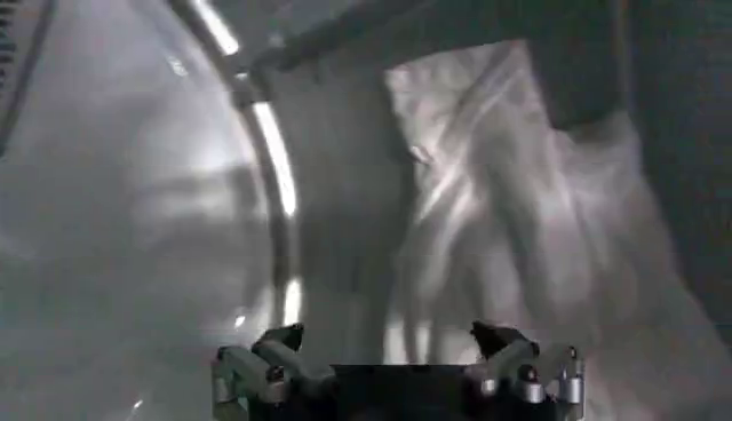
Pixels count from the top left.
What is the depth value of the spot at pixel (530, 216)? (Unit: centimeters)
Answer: 20.9
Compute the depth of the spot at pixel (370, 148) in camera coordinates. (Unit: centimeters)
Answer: 20.8
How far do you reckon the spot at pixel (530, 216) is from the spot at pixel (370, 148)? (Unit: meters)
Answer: 0.097
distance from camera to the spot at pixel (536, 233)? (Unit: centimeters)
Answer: 20.9
